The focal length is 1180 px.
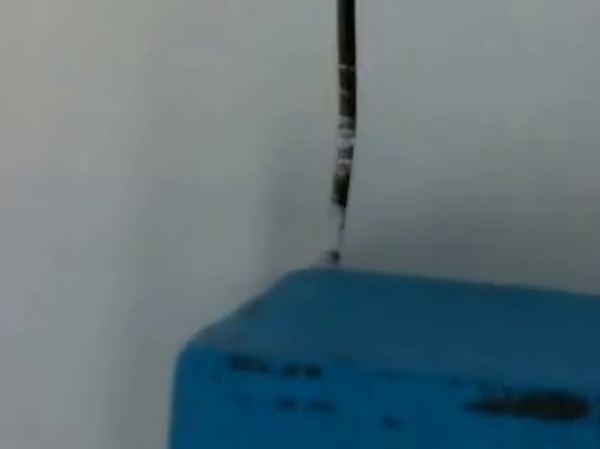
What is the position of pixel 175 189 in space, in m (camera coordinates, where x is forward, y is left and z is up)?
(0.148, 0.015, 0.004)

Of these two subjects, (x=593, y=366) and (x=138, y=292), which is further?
(x=138, y=292)

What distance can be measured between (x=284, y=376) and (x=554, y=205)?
0.055 m

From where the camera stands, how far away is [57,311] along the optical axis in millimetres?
152

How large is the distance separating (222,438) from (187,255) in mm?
54

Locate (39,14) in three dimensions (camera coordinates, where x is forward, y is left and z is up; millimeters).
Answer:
(151, 32, 26)

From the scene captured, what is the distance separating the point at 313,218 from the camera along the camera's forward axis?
14.5cm

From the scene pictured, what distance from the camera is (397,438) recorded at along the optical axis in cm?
9.3

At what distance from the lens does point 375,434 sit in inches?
3.69

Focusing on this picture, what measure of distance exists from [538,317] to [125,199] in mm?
57

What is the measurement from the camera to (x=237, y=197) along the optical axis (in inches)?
5.77

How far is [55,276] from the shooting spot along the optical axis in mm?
152

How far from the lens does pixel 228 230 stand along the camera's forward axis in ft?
0.482

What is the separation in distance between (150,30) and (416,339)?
0.202 feet

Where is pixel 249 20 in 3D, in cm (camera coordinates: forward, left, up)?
(14.5, 0.6, 2.5)

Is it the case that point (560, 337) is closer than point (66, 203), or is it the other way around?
point (560, 337)

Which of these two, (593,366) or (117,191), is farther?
(117,191)

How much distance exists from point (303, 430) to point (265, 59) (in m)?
0.062

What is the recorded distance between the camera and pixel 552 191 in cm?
13.8

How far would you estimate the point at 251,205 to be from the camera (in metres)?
0.146

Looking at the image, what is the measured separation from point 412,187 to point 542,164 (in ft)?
0.052
